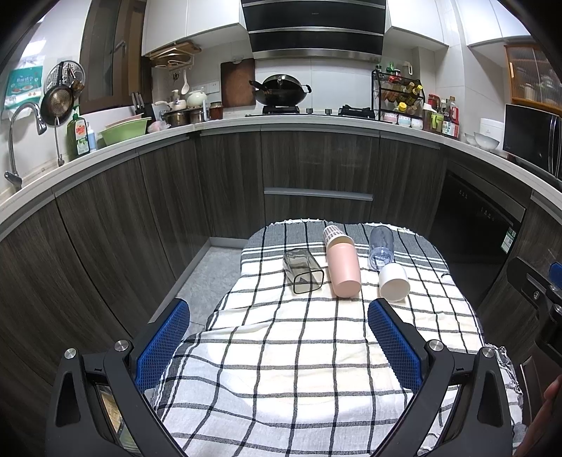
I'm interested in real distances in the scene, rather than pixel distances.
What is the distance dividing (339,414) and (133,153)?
94.9 centimetres

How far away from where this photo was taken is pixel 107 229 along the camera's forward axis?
564 mm

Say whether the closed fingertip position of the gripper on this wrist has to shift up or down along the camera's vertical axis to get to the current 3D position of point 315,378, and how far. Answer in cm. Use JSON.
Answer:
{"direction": "down", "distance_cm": 18.2}

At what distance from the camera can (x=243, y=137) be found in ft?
3.31

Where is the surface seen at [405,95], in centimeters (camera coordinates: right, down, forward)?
(83.7, -94.4, 100.2)

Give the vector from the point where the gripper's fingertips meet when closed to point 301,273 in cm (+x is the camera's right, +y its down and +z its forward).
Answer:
(5.4, 4.4, 36.1)

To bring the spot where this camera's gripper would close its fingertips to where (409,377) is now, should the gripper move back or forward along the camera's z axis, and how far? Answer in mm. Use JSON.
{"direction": "back", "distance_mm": 71}

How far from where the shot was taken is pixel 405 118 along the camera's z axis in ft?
3.33

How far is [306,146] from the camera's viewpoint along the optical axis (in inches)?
38.95

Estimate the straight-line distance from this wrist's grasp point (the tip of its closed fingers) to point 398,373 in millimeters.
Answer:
84

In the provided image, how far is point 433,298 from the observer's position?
0.40 m

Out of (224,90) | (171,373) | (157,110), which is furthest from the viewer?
(224,90)

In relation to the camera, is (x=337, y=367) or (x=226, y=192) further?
(x=226, y=192)

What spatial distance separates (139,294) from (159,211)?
377mm

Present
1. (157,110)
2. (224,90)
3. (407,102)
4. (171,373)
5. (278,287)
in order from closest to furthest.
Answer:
(171,373) < (278,287) < (407,102) < (157,110) < (224,90)

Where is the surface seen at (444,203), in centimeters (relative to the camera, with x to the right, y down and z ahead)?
(88.4, -18.9, 89.1)

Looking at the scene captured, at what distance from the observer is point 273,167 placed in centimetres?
107.5

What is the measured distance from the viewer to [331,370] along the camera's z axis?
29.2cm

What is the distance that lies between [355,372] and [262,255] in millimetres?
370

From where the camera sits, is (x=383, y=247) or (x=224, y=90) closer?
(x=383, y=247)

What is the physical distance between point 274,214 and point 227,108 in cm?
94.3

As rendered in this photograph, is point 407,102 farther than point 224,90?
No

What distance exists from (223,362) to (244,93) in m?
1.64

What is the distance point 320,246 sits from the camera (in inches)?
23.48

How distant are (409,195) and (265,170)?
31.31 inches

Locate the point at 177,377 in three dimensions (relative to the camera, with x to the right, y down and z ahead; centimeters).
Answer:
(-16.1, 22.0, 26.5)

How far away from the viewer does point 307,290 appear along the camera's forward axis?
0.45 metres
